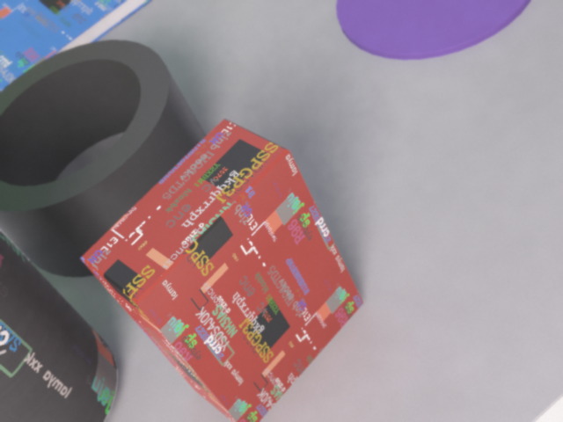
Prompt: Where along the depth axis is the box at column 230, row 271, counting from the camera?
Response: 265 millimeters

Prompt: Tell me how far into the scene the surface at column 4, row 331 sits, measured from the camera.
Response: 277 millimeters

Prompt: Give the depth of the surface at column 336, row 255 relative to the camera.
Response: 300 millimeters

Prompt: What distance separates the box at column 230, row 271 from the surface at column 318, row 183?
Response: 115 millimeters

